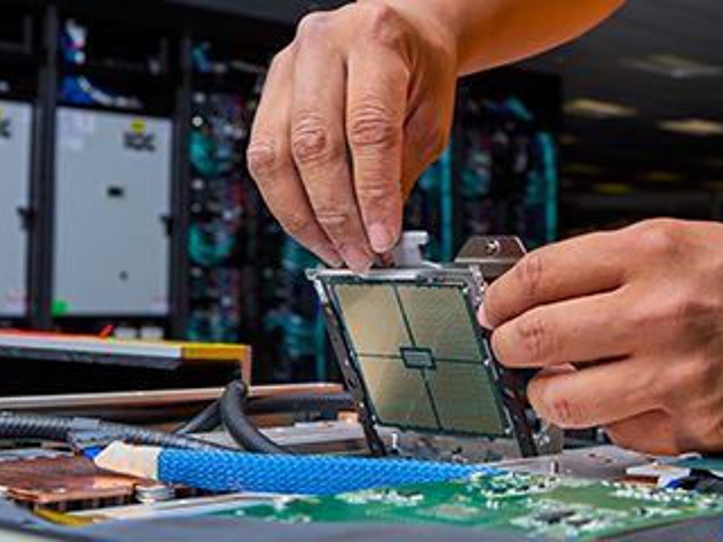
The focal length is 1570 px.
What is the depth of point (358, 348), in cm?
73.8
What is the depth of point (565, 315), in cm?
56.9
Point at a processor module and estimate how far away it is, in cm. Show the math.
Pixel: (423, 344)
Opposite edges: (371, 269), (520, 455)
Size in the image = √((520 − 371)² + (455 − 269)²) = 238 px
Real size ≈ 10.7 cm
Distance = focal length × real size ÷ size in the image = 1570 × 10.7 ÷ 238 = 70.6 cm
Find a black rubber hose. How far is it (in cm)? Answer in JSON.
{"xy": [44, 430], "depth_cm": 71.1}
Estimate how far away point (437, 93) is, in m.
0.744
